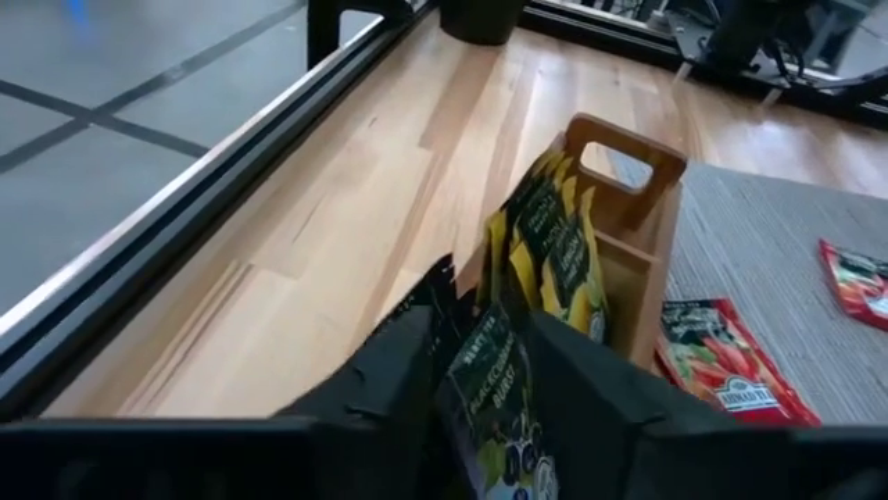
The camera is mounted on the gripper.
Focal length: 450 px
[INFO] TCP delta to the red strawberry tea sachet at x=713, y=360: Right: 127 millimetres, then down: 74 millimetres, then forward: 102 millimetres.
